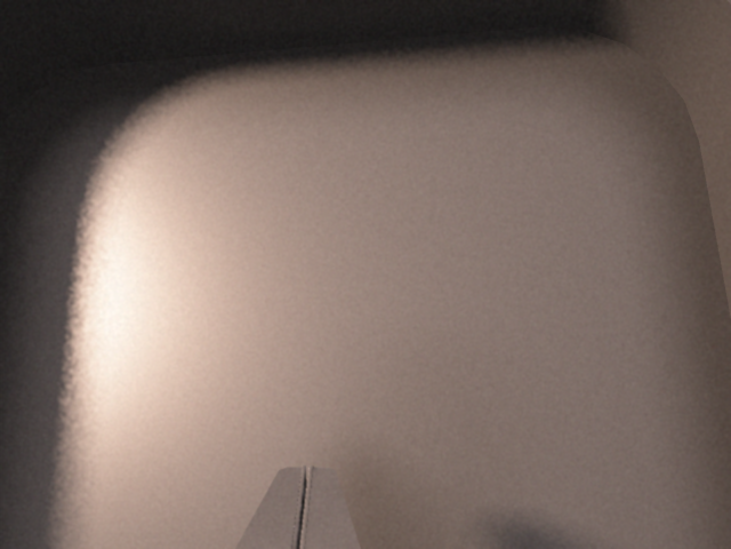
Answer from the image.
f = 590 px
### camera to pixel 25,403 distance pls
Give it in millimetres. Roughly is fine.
175

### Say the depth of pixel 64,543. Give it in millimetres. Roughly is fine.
164

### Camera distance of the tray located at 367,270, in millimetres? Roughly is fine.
174

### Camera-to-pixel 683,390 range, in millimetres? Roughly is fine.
157

